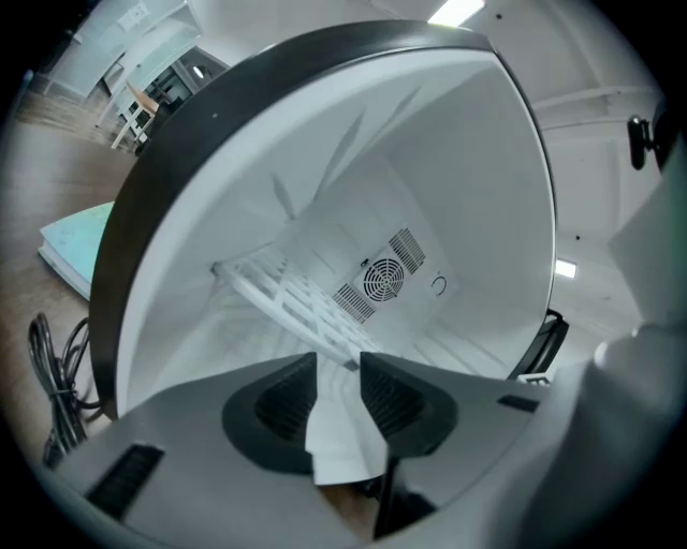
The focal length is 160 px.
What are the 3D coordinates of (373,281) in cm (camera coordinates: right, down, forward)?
(5.2, 1.3, 27.1)

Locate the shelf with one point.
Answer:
(289,300)

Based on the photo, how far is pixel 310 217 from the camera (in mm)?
220

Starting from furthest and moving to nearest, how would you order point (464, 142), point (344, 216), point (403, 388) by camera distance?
point (344, 216)
point (464, 142)
point (403, 388)

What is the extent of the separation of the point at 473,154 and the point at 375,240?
0.178 m

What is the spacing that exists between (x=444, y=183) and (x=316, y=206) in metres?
0.182

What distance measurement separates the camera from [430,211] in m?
0.250

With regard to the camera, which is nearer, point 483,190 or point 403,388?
point 403,388

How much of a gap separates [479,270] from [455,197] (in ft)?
0.498

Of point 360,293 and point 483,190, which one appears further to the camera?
point 360,293

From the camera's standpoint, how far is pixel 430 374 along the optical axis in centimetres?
6.2

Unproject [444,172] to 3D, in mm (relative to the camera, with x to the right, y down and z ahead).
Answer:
(131, -130, 166)

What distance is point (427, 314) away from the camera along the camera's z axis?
338mm

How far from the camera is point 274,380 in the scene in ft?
0.198

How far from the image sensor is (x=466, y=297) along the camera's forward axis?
0.309m

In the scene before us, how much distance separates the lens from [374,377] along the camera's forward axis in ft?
0.277

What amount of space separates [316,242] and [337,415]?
0.333 m

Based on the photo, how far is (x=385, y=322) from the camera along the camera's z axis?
31.4cm
